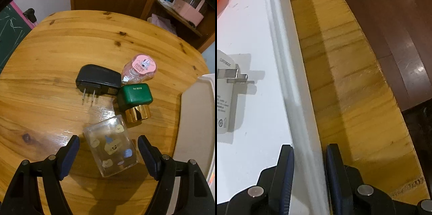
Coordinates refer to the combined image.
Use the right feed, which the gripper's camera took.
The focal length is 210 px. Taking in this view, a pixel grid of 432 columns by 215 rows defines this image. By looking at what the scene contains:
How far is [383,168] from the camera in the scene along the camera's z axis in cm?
12.9

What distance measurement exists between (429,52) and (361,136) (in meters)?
0.82

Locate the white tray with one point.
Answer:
(296,75)

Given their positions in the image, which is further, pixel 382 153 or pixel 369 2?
pixel 369 2

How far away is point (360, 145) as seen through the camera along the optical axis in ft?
0.43

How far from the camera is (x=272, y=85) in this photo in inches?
5.36

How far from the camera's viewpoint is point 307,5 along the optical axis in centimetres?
14.7

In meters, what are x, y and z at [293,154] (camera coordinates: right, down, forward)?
(-0.017, 0.025, 0.109)

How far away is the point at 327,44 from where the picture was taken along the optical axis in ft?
0.47

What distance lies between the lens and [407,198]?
0.407 feet

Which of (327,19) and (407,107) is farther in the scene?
(407,107)

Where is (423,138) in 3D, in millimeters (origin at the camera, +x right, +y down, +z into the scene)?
(224, 71, 428)

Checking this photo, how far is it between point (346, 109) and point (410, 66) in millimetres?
752

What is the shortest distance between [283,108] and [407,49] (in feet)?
2.62

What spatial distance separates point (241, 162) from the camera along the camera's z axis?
13.2 centimetres

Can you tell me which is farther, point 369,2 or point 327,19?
point 369,2

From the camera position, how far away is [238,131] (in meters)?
0.14

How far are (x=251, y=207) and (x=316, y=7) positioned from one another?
0.460ft
